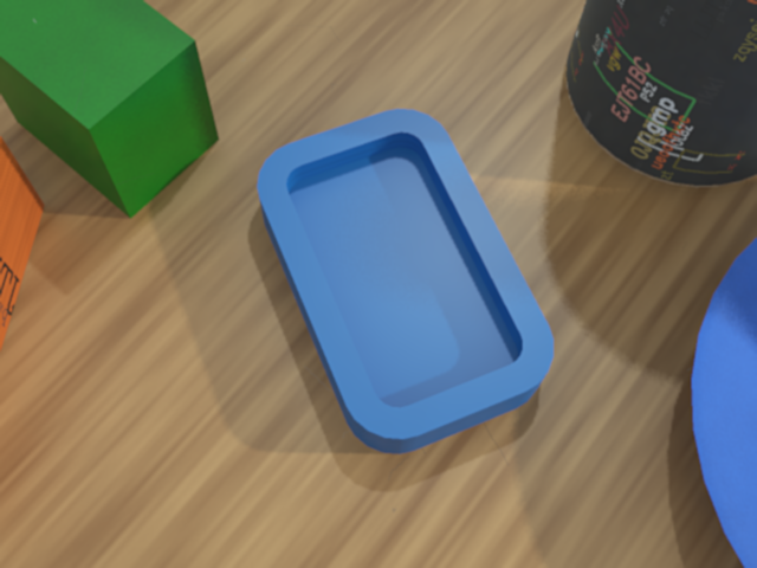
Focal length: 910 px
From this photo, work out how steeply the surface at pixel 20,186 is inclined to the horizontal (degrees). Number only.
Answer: 90
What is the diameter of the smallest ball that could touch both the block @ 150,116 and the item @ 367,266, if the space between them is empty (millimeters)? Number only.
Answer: 23
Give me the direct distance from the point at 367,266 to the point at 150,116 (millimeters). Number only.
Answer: 70
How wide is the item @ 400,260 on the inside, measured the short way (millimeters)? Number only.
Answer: 41
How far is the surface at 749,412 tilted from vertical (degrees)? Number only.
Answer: 58
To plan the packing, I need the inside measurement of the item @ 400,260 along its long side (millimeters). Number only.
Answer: 75
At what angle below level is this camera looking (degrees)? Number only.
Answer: 66
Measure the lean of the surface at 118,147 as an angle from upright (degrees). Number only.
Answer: 0
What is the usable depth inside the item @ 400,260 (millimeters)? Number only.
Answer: 8
